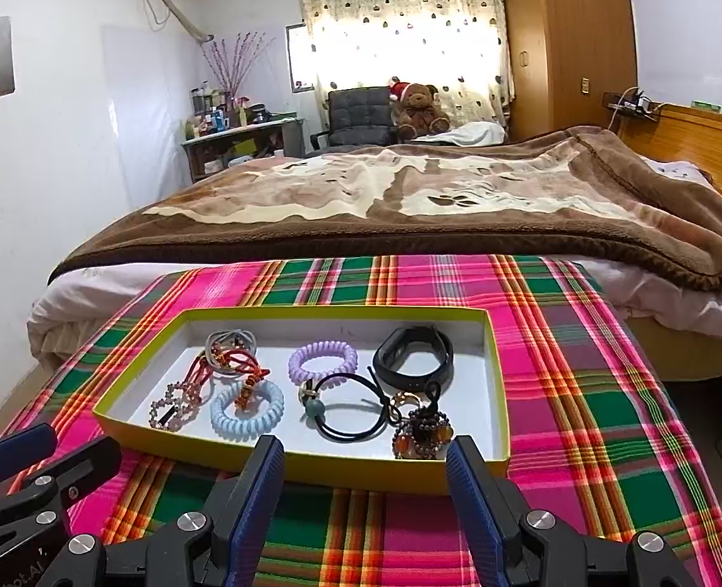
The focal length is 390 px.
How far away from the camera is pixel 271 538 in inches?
6.89

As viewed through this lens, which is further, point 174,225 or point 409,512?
point 174,225

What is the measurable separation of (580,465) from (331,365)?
0.20 metres

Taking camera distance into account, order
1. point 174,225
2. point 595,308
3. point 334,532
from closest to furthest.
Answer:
1. point 334,532
2. point 595,308
3. point 174,225

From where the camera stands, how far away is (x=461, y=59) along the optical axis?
228.7 centimetres

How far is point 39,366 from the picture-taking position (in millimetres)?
1140

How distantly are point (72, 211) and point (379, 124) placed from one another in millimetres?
1892

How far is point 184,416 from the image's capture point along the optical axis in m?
0.26

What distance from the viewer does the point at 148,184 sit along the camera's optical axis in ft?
6.55

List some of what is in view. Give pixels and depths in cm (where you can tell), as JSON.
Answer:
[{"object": "black band", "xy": [415, 357]}, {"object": "yellow-rimmed shallow box", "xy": [295, 471], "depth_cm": 19.7}, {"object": "purple coil bracelet", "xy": [323, 361]}, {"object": "blue coil bracelet", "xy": [246, 409]}, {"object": "green bead", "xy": [314, 408], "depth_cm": 24.8}]

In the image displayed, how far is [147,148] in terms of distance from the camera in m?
1.96

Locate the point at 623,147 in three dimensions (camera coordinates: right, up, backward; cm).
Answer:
(111.6, 67.5, -131.6)

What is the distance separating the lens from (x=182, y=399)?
278 mm

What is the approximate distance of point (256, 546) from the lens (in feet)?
0.24

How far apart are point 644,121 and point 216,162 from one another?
2584mm

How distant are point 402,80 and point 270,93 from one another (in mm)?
944

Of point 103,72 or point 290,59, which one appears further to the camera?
point 290,59

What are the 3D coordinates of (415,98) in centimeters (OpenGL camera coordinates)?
(36.1, 132.2, -237.5)
